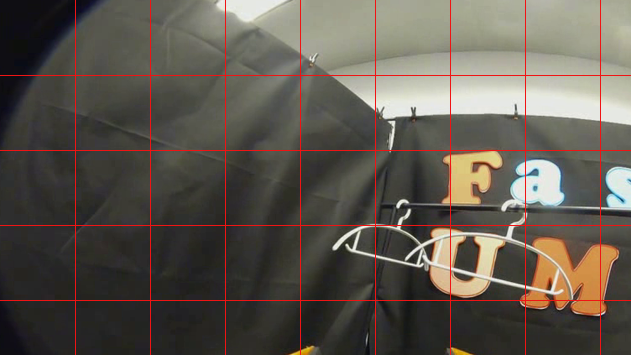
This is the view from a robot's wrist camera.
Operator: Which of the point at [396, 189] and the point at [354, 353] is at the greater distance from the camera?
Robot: The point at [396, 189] sits farther back.
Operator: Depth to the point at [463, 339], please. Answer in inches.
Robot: Somewhere near 27.2 inches.
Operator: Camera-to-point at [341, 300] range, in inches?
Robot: 38.2 inches, roughly.
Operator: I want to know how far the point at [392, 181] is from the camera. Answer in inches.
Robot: 50.2 inches, roughly.
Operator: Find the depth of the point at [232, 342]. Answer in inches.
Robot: Approximately 25.9 inches.
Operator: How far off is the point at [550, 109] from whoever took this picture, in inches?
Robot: 33.7 inches.
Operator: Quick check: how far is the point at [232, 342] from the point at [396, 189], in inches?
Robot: It's about 40.1 inches.
